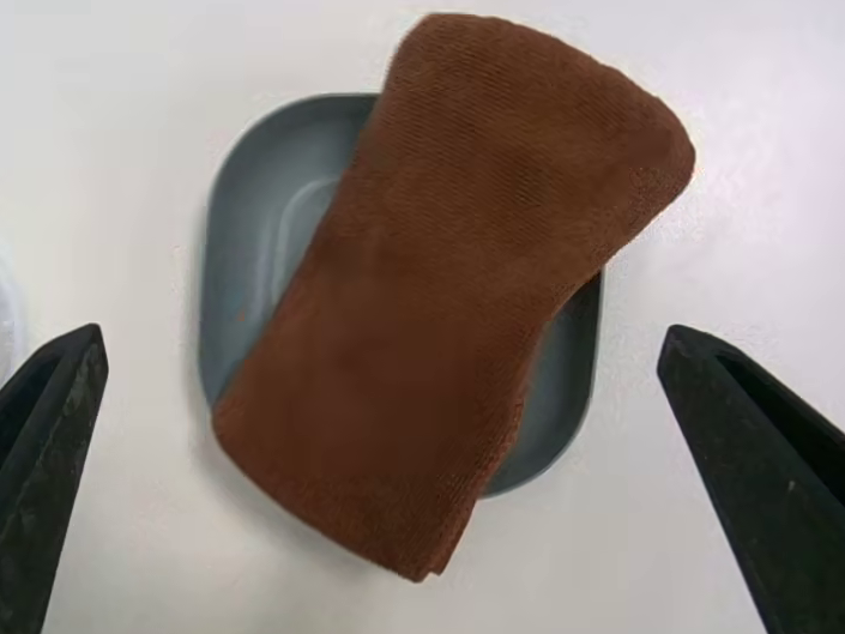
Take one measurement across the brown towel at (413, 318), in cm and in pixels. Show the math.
True size ≈ 16.0 cm
Edges: (292, 512), (582, 53)
Apparent size = √((582 − 292)² + (512 − 53)²) = 543 px
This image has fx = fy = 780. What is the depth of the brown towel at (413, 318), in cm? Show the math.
Depth = focal length × true size / apparent size = 780 × 16.0 / 543 = 23.0 cm
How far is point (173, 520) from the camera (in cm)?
29.5
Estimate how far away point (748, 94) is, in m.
0.268
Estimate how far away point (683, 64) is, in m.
0.270
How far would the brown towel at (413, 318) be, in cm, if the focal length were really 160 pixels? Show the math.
Depth = focal length × true size / apparent size = 160 × 16.0 / 543 = 4.7 cm
